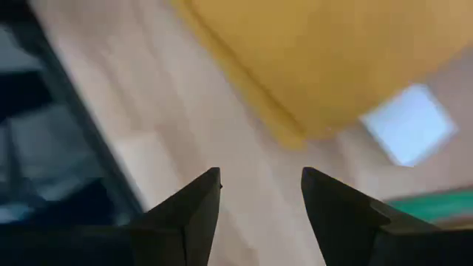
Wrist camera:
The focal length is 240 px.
Input: Is the small white card on the gripper's right or left side?
Output: right
Input: Project the fingertip-to-small white card vector onto the approach axis: how long is it?
Output: around 1.2 inches
Input: How far above or below the gripper's pointing line is the small white card in the wrist camera image?
Output: up: 0.6 inches
